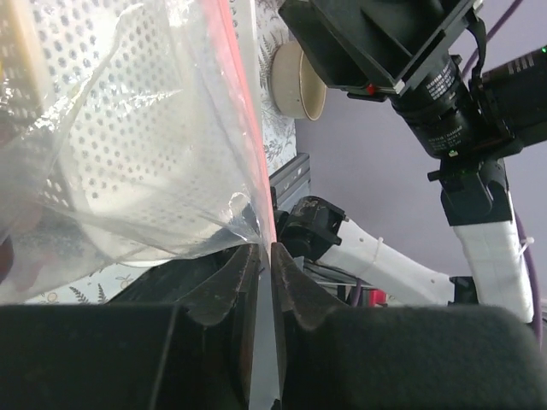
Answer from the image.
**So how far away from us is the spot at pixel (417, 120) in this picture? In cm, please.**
30.5 centimeters

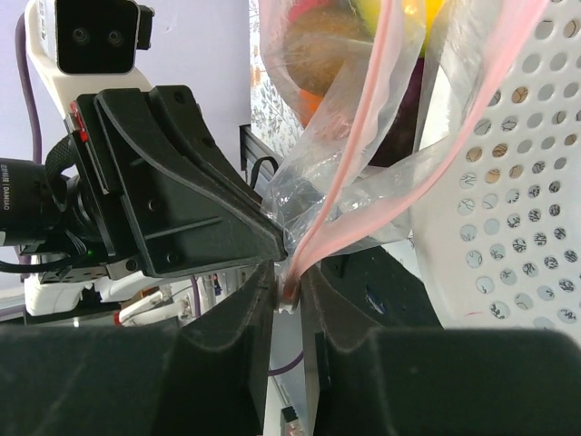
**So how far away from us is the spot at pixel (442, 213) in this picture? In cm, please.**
15.5 centimeters

